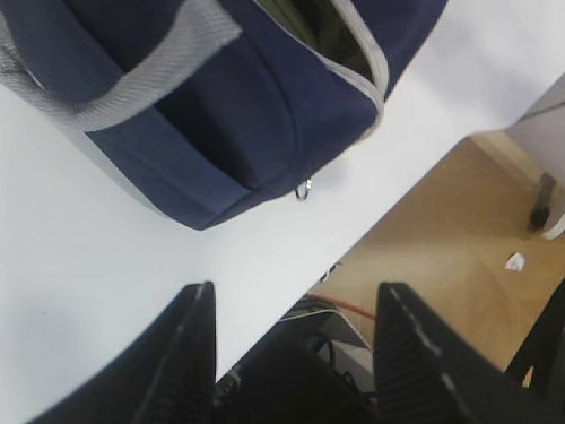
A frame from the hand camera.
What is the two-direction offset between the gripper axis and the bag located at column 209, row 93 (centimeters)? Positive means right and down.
(-3.9, -2.1)
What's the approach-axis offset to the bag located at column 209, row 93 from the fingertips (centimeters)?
14.7
